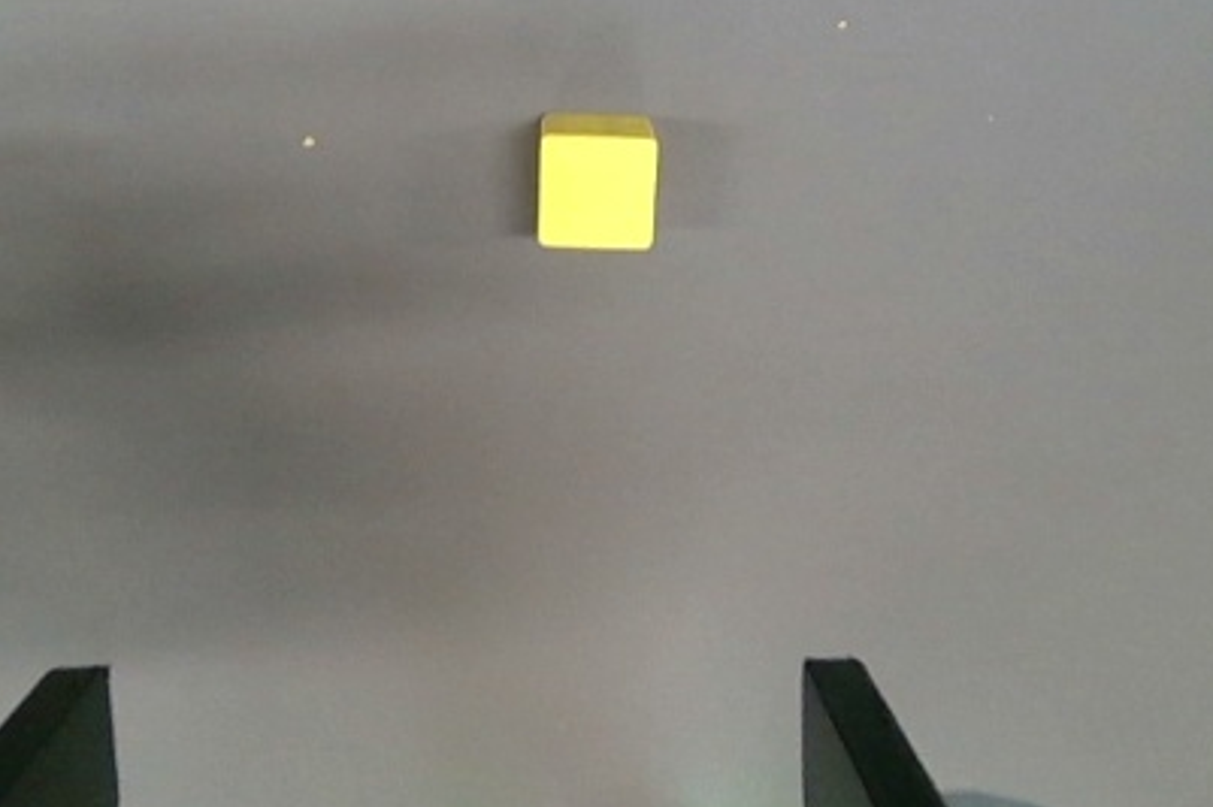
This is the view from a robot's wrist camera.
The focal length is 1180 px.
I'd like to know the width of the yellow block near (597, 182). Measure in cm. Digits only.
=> 5.1
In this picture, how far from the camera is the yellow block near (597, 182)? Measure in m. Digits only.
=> 0.496
